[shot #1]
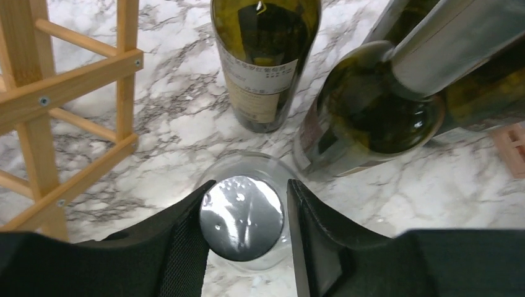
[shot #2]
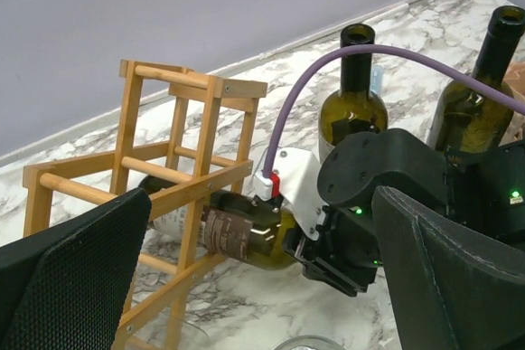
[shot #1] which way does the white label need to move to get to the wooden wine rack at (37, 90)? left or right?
left
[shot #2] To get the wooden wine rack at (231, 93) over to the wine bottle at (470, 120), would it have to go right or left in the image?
right
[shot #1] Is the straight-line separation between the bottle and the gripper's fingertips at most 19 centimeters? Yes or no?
yes
